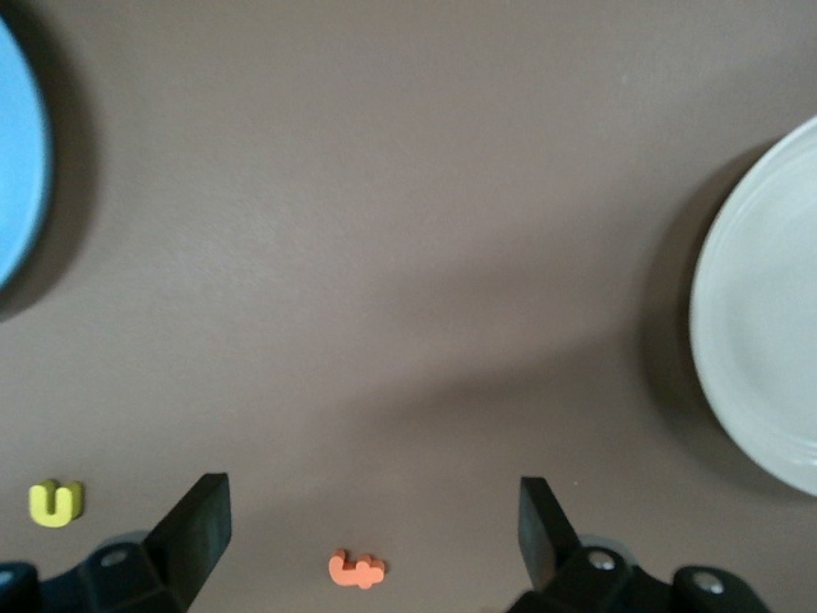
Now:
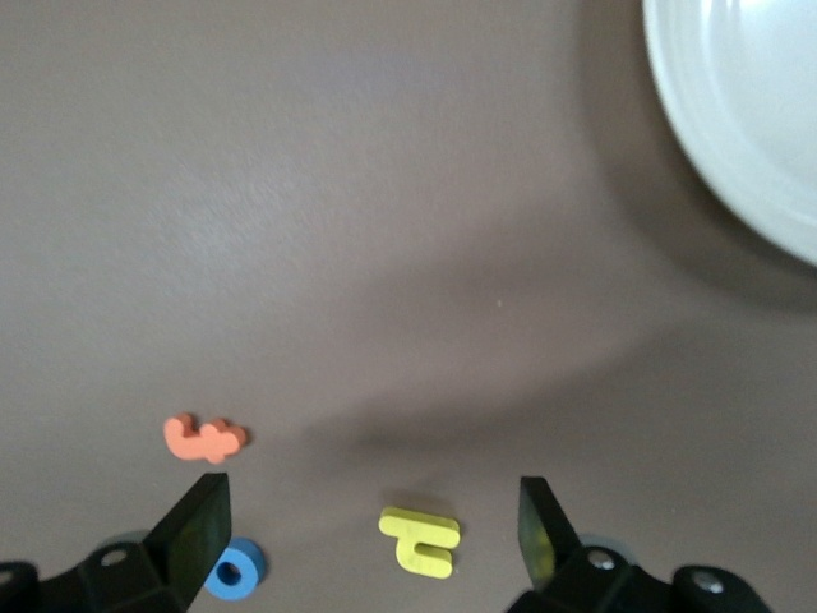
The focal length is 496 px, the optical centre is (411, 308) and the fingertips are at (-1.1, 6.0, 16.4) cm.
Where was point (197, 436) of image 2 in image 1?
[352, 569]
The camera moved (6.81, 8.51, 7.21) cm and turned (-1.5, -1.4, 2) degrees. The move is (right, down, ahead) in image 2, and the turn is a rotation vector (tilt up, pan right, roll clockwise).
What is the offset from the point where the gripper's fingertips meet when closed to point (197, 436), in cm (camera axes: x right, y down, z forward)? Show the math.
Match in image 1: (352, 569)
Lens distortion: small
Corrected for the turn = (352, 569) rotated by (1.5, 1.4, -2) degrees = (374, 554)
Shift in x = 374 − 197 = 177 px
Pixels from centre = 374 − 411 = -37 px
Depth = (focal length × move right − pixels from centre × move ahead) / shift = (496 × 6.81 − (-37) × 7.21) / 177 = (3377.76 − (-266.77)) / 177 = 3644.53 / 177 = 20.6 cm
Right of the camera = (x − centre x) × depth / focal length = (197 − 411) × 20.6 / 496 = -8.9 cm
Down from the camera = (y − centre y) × depth / focal length = (436 − 308) × 20.6 / 496 = 5.3 cm
Offset = (right, down, depth) − fingertips = (-8.9, 5.3, 20.6) − (-1.1, 6.0, 16.4) = (-7.8, -0.7, 4.2) cm
Would closing now pinch that exact spot? no
